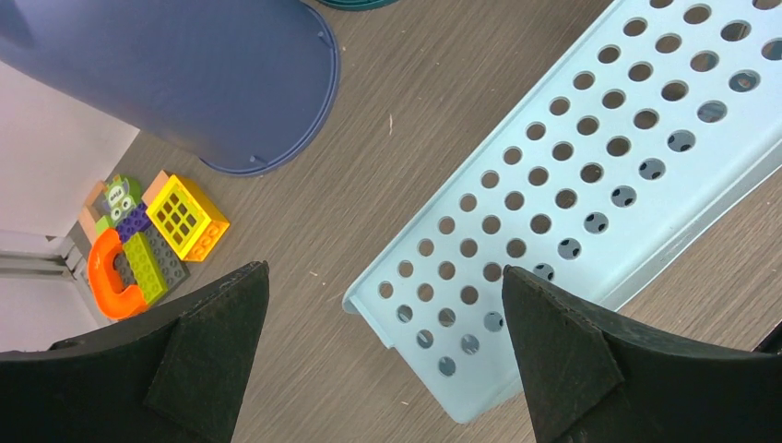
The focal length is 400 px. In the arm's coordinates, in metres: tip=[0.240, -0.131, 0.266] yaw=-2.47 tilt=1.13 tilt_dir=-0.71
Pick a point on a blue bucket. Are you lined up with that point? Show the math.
Blue bucket: at (210, 71)
Where the gripper would land, going straight down: (410, 278)
Offset right in the picture ≈ -0.202 m
Offset up in the picture ≈ 0.190 m
Picture right, in the arm's axes = (cos(yaw), sin(yaw)) = (cos(-2.47), sin(-2.47)) = (-0.783, -0.622)
Picture up, in the arm's axes = (-sin(yaw), cos(yaw)) = (0.622, -0.783)
Move = offset right * picture right + offset up * picture up = -0.202 * (-0.783, -0.622) + 0.190 * (0.622, -0.783) = (0.276, -0.023) m
New position = tip + move = (0.240, -0.131) + (0.276, -0.023) = (0.516, -0.154) m
Distance to move = sqrt(0.276^2 + (-0.023)^2) = 0.277 m
Lined up (within 0.02 m)? 0.277 >= 0.02, so no
